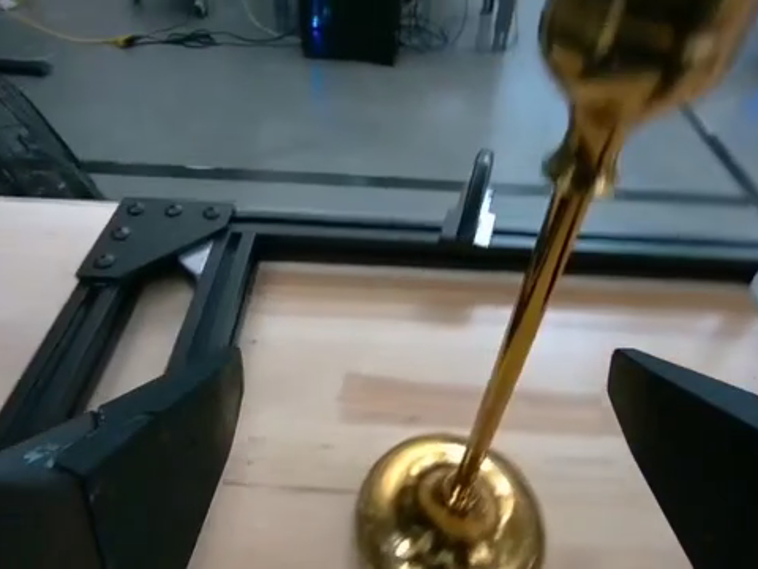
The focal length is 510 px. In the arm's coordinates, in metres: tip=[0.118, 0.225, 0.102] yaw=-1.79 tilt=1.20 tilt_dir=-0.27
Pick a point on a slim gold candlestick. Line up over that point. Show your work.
Slim gold candlestick: at (638, 54)
Spot straight below the gripper: (425, 378)
Gap right in the image: about 0.012 m
Gap up in the image: about -0.008 m, ignoring height (the point only appears above the landing spot because of the viewpoint)
Image right, in the arm's axes = (cos(yaw), sin(yaw)) = (cos(-1.79), sin(-1.79)) = (-0.217, -0.976)
Image up, in the arm's axes = (-sin(yaw), cos(yaw)) = (0.976, -0.217)
Move = gap right * image right + gap up * image up = 0.012 * (-0.217, -0.976) + (-0.008) * (0.976, -0.217) = (-0.010, -0.010) m
Goal = tip + move = (0.118, 0.225) + (-0.010, -0.010) = (0.108, 0.215) m
Length of the move = sqrt((-0.010)^2 + (-0.010)^2) = 0.014 m
Lined up before the move (within 0.02 m)? 0.014 < 0.02, so yes
